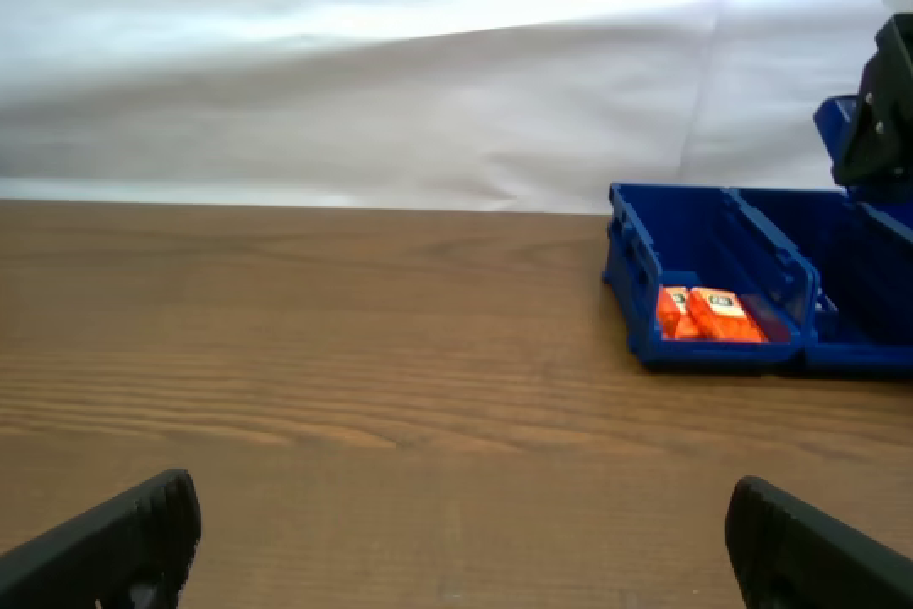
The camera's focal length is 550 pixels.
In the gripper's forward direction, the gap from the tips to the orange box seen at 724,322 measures 272 mm.
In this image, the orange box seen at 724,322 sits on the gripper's right.
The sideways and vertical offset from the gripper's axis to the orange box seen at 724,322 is 170 mm to the right and 104 mm down.
